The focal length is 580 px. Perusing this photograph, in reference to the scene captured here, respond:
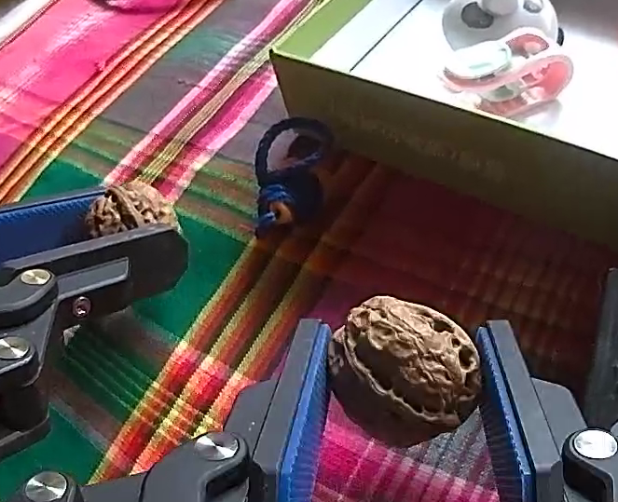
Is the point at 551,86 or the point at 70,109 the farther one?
the point at 70,109

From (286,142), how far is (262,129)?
0.044 ft

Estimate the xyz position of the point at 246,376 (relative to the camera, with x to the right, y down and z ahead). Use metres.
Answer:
(-0.017, 0.034, 0.152)

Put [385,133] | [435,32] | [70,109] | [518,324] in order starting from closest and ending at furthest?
[518,324], [385,133], [435,32], [70,109]

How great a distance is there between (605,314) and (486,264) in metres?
0.04

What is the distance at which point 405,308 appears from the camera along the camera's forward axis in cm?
11.2

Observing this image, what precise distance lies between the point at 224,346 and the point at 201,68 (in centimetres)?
13.6

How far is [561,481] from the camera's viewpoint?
7.2 cm

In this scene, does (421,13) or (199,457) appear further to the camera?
(421,13)

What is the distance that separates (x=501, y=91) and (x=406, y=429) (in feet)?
0.38

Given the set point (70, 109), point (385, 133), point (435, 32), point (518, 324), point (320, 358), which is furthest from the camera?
point (70, 109)

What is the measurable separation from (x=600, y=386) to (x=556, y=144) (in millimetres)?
59

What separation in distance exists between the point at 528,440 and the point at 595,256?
8.4 centimetres

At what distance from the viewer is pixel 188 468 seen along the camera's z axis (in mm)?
79

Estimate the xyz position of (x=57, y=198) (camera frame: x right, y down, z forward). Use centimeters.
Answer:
(-7.5, -1.4, 15.8)

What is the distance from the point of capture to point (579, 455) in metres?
0.07

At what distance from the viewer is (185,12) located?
10.92 inches

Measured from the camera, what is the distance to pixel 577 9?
0.682 feet

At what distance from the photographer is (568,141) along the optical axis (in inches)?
4.91

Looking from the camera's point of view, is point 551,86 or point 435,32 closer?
point 551,86

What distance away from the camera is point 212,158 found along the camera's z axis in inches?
8.00

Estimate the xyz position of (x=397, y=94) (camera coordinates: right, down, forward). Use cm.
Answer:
(2.4, -4.2, 15.0)

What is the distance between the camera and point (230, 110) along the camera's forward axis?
8.52 inches
